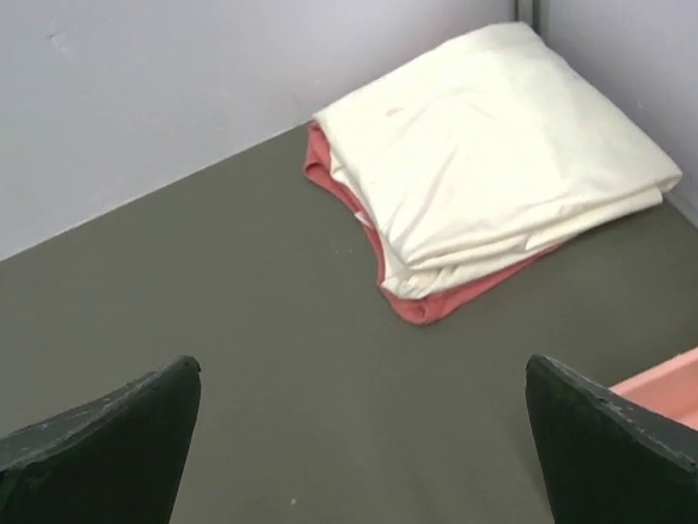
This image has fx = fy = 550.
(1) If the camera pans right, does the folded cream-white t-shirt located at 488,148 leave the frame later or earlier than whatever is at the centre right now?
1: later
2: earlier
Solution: 1: later
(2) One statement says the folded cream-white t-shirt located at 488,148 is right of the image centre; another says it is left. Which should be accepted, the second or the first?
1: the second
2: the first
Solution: 2: the first
